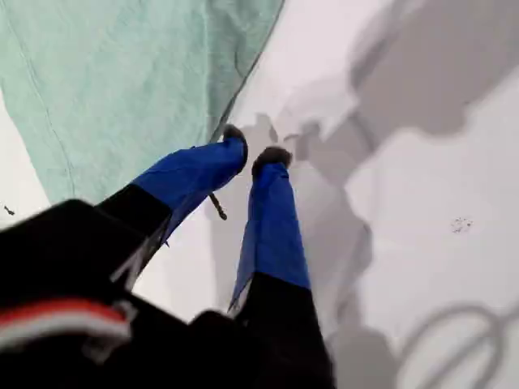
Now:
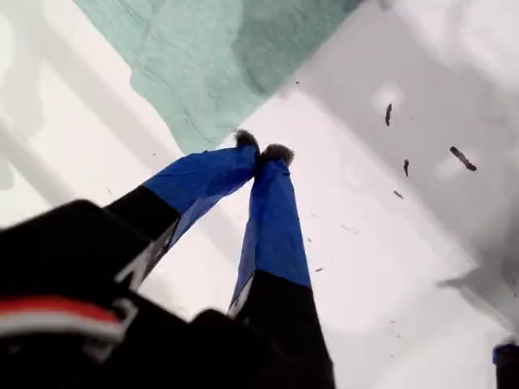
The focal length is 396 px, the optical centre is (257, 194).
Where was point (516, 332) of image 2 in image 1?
out of view
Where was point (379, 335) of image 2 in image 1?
out of view
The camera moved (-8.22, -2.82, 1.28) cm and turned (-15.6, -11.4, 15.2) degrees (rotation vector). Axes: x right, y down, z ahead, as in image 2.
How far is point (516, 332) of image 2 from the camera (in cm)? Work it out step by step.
Same point in image 1: out of view, so can't triangulate
Depth ≈ 22.8 cm
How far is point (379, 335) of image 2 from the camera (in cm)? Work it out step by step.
Same point in image 1: out of view, so can't triangulate
Depth ≈ 28.6 cm
